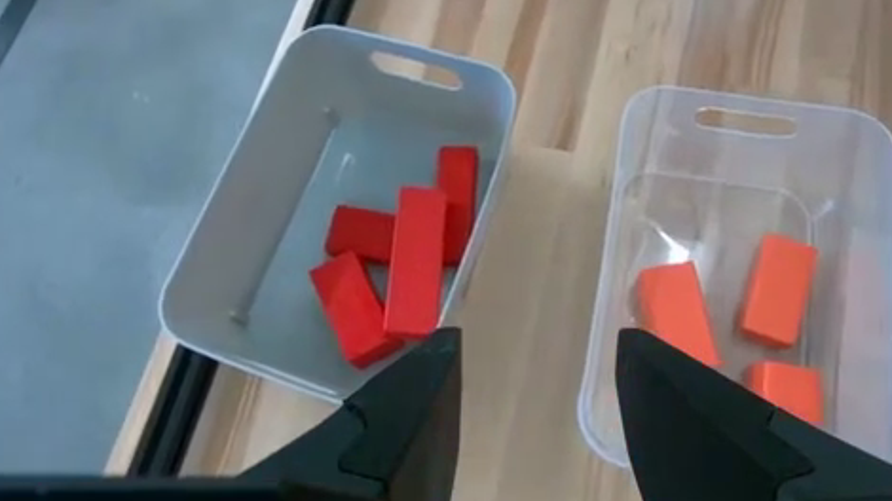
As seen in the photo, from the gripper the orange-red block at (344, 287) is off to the left.
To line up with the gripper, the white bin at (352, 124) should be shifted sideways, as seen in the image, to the right.
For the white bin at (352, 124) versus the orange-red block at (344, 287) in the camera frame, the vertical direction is up.
